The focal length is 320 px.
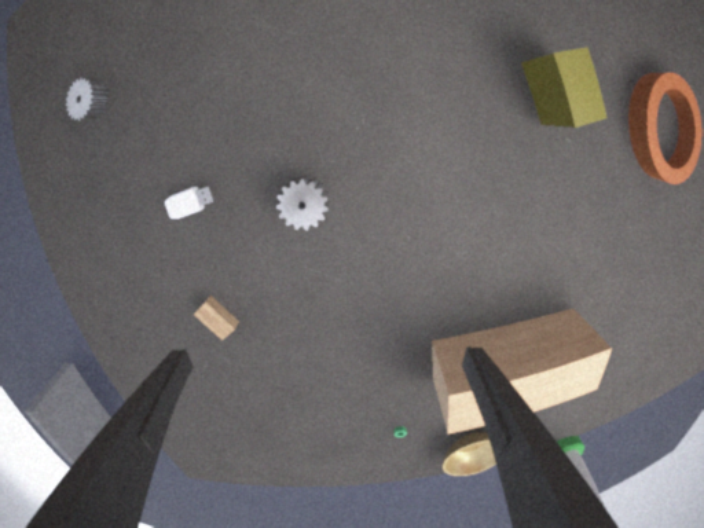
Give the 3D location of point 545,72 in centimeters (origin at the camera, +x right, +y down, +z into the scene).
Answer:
(12.7, -12.6, 15.6)

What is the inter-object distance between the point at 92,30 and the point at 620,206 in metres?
0.497

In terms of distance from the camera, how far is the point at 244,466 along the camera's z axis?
1.222ft

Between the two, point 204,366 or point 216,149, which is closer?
point 216,149

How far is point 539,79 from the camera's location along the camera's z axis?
0.547ft

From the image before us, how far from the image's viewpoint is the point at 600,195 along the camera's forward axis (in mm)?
216

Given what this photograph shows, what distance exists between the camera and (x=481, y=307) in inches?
10.21

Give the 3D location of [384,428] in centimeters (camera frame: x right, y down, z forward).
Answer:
(3.6, 18.5, 32.5)

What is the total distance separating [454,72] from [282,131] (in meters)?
0.126

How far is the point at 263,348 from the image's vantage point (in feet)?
0.913

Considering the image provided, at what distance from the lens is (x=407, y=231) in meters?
0.232

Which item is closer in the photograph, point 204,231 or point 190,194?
point 190,194

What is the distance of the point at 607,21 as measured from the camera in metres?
0.151

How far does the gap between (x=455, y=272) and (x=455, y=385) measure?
8.8 centimetres

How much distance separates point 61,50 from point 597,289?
1.863 feet

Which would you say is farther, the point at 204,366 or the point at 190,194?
the point at 204,366

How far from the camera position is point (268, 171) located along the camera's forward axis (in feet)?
0.703
